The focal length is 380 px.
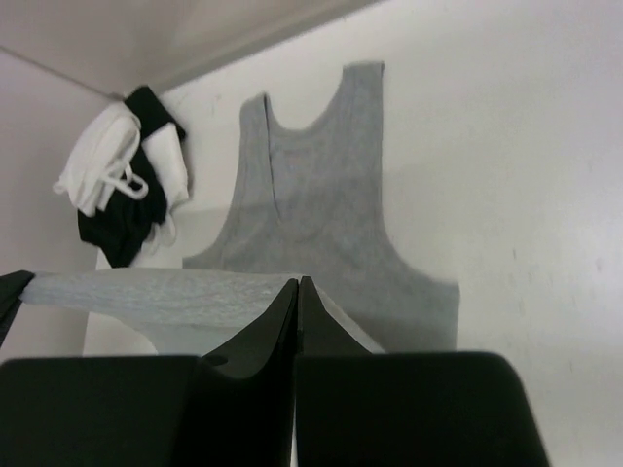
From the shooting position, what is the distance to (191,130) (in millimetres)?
582

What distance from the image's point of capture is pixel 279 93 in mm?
477

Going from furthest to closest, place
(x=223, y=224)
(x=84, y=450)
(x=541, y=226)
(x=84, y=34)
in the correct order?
(x=84, y=34), (x=223, y=224), (x=541, y=226), (x=84, y=450)

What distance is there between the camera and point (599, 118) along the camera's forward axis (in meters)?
0.273

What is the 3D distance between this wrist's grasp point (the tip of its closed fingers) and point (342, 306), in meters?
0.234

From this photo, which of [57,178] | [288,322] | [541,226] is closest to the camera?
[288,322]

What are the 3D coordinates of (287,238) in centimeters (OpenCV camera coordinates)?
(-2.9, 0.2, 43.1)

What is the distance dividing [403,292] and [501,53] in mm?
221

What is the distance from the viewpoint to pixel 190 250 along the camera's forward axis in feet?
1.754

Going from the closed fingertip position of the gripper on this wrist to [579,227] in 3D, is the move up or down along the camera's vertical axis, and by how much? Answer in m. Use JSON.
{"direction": "up", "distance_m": 0.026}

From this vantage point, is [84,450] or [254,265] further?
[254,265]

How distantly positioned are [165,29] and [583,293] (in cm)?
60.6

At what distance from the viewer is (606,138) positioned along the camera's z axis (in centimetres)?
26.8

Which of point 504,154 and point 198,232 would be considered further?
point 198,232

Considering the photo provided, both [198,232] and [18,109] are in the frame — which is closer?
[198,232]

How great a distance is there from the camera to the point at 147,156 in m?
0.549

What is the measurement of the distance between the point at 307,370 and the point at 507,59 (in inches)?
14.41

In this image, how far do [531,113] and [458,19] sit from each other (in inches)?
4.72

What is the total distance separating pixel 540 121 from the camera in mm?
296

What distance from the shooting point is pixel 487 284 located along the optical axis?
0.984 ft

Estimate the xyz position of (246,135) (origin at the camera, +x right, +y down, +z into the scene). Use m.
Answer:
(-0.087, -0.133, 0.501)

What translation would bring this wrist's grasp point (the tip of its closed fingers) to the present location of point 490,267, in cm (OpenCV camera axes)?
(14.5, 0.5, 15.2)

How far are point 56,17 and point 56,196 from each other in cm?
31.2

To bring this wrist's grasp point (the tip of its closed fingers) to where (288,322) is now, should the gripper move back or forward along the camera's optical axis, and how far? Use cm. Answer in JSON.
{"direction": "back", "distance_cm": 4.8}

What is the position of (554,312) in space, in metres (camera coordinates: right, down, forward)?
(0.172, 0.054, 0.270)

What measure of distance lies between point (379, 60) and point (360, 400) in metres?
0.419

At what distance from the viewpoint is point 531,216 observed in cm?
28.9
